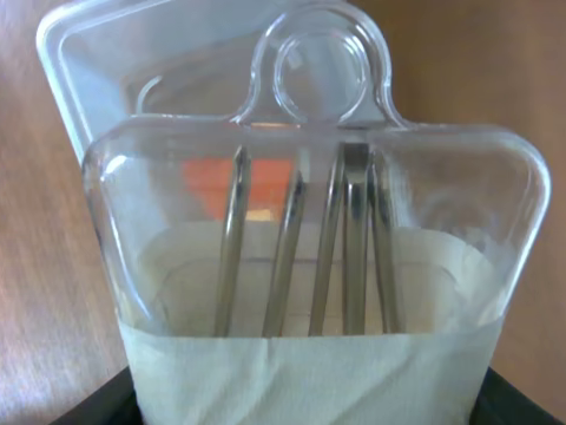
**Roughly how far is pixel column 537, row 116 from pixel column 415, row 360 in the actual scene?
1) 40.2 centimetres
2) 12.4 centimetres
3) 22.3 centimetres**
1

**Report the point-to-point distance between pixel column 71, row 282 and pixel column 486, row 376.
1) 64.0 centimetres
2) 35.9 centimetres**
2

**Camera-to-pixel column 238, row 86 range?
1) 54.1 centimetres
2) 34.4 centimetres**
2

